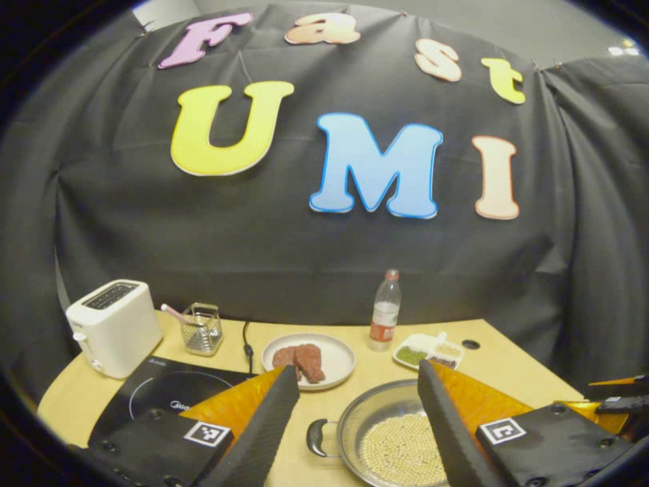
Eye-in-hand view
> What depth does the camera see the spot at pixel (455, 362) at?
49.2 cm
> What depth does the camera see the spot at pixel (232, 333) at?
64.5 cm
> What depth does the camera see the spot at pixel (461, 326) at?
69.1 cm
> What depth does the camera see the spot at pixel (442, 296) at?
72.7 cm
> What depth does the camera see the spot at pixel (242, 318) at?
73.4 cm
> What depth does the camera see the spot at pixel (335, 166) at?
64.7 cm
